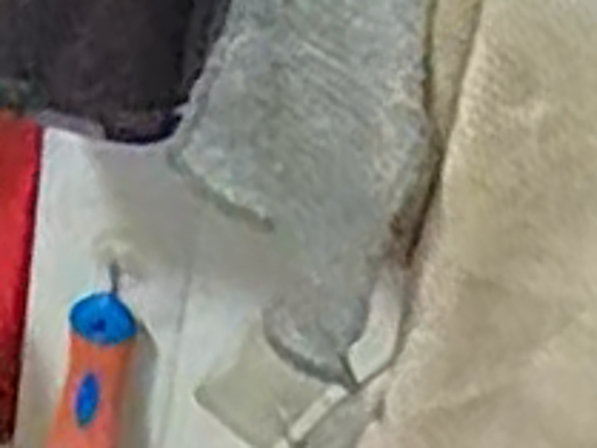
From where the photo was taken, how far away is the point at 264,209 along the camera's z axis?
0.520m

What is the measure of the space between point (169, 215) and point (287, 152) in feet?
0.663

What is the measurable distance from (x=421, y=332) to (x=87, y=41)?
0.177 meters

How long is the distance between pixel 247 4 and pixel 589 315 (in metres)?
0.129

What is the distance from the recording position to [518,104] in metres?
0.474

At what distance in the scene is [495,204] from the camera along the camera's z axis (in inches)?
18.88

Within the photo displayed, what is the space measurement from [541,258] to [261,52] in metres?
0.097

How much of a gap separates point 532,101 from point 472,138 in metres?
0.018

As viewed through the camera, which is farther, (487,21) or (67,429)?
(67,429)

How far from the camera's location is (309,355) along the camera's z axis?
49.7 cm

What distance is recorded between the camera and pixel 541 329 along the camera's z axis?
0.499 metres

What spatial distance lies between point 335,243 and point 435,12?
67 millimetres

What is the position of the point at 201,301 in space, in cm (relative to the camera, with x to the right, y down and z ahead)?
(-3.9, 3.1, 71.6)

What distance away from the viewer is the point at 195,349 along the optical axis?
72.3cm

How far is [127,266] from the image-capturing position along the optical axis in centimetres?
70.9

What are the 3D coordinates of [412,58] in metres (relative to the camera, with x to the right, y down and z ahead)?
(0.030, -0.043, 0.469)

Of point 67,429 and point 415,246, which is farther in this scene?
point 67,429

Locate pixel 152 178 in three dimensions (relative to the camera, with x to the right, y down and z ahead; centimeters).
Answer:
(-5.6, -1.8, 68.8)

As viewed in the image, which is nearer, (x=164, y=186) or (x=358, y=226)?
(x=358, y=226)

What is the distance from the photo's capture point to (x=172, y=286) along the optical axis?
715 millimetres

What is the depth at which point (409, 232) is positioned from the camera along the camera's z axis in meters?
0.484
